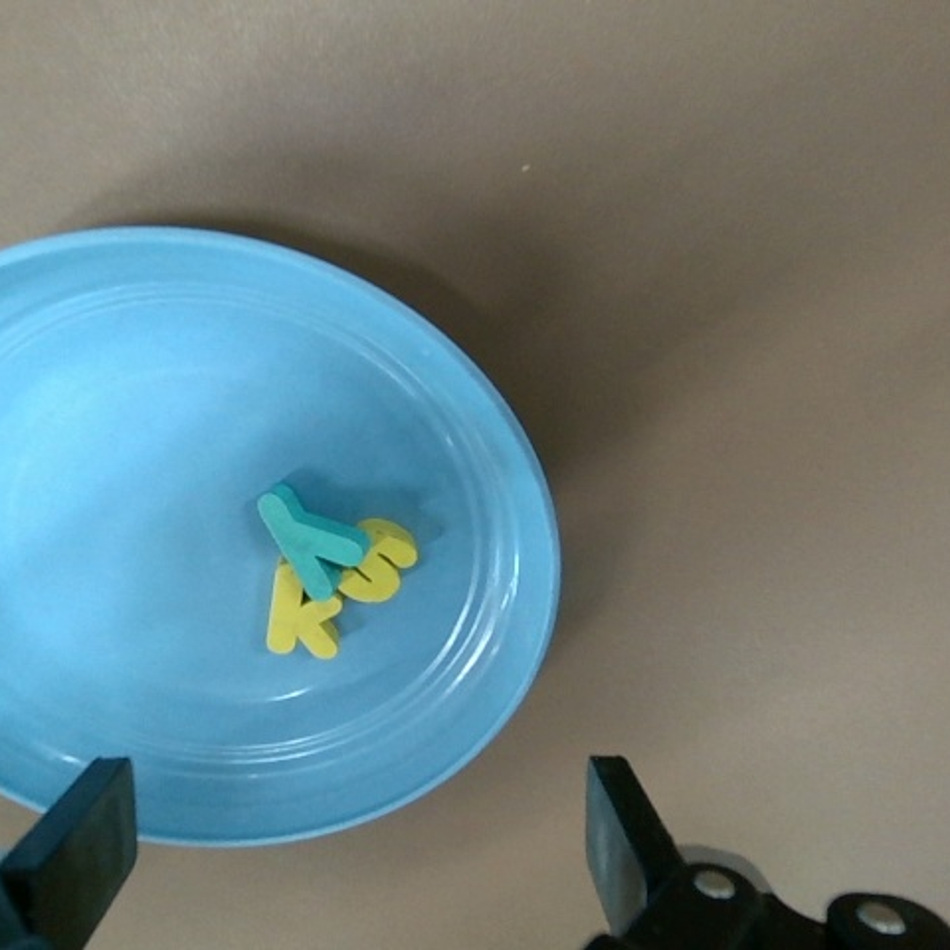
Aligning the fingers with the blue plate at (x=46, y=450), as seen in the wrist camera, takes a vertical move of 2.6 in up.
Measured left/right from the fingertips, the blue plate at (x=46, y=450) sits 3.5 in left.
The remaining forward travel before the fingers are even with the blue plate at (x=46, y=450) is 1.9 in.
